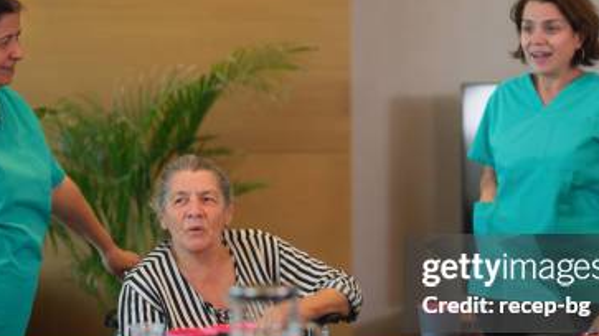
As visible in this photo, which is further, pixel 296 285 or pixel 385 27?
pixel 385 27

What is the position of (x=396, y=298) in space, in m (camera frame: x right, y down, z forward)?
(0.41, 0.56, 4.90)

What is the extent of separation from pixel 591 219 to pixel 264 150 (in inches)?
70.3

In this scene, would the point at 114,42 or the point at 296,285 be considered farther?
the point at 114,42

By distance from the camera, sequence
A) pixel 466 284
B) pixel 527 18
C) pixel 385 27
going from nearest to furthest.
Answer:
pixel 527 18, pixel 466 284, pixel 385 27

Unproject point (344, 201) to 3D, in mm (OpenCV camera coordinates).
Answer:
(179, 136, 4653)

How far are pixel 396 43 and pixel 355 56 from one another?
0.18 metres

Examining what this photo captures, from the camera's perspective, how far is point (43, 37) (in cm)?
457

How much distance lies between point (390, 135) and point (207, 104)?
916mm

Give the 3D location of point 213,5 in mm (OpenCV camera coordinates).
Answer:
(-340, -643, 4599)

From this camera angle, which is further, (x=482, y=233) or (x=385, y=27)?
(x=385, y=27)

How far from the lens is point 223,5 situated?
460 cm

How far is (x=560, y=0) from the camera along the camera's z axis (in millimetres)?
3107

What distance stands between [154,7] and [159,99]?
460 mm

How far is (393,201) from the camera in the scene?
4.88 m

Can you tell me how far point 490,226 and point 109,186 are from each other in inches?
60.8

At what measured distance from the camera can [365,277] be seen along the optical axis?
16.1 ft

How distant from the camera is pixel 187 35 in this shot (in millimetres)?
4602

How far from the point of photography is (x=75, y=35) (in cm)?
458

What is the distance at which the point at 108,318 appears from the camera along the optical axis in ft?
9.29

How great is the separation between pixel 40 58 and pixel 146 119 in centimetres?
58

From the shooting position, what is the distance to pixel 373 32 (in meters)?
4.86

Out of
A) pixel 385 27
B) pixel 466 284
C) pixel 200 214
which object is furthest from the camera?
pixel 385 27
